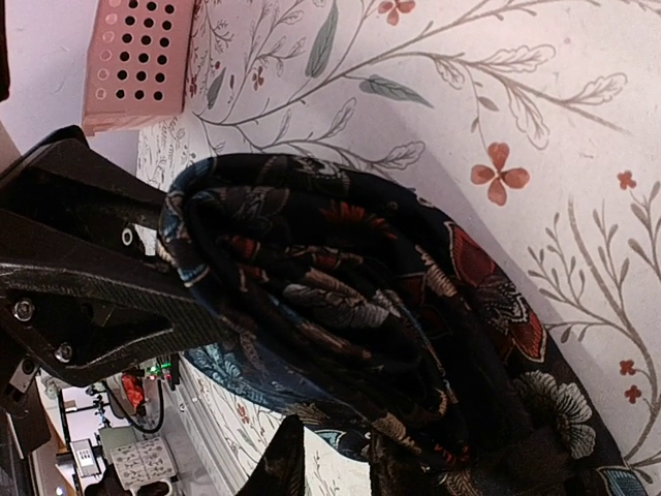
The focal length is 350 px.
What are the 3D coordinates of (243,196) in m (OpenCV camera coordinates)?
(-0.019, -0.010, 0.072)

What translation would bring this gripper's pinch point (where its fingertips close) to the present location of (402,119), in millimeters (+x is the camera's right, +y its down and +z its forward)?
(19, -89, 3)

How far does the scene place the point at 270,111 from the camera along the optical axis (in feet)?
0.494

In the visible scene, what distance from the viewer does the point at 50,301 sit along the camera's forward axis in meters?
0.082

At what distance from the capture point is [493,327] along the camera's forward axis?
7.5 cm

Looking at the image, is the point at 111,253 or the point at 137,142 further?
the point at 137,142

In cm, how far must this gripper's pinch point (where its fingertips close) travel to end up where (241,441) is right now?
17.8

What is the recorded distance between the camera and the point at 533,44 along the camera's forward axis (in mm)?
63

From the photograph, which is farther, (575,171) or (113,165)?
(113,165)

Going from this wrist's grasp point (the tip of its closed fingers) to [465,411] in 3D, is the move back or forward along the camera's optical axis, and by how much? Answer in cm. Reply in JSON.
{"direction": "back", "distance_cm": 2.0}

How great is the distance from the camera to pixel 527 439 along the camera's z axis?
6.1cm

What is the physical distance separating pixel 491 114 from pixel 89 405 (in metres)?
3.961

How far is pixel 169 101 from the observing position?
9.64 inches

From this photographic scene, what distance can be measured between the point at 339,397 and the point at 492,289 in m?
0.042

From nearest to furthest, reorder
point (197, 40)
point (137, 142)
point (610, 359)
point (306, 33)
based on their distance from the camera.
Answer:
point (610, 359)
point (306, 33)
point (197, 40)
point (137, 142)

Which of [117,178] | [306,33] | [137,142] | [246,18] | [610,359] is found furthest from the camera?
[137,142]

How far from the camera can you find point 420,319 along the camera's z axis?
3.32 inches

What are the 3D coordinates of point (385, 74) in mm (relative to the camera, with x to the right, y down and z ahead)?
(16, -52, 98)

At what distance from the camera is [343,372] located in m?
0.069

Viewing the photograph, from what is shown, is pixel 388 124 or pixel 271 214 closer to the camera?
pixel 271 214

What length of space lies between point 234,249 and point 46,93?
0.528 metres

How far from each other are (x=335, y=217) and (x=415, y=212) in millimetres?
21

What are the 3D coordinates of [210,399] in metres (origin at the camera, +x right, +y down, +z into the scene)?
(-0.105, 0.132, 0.271)

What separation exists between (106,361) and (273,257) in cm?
6.7

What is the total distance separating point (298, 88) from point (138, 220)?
82 millimetres

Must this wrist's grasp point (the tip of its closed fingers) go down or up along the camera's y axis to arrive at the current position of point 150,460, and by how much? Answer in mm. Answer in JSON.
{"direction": "down", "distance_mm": 358}

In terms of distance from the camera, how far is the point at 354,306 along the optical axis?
7.5 cm
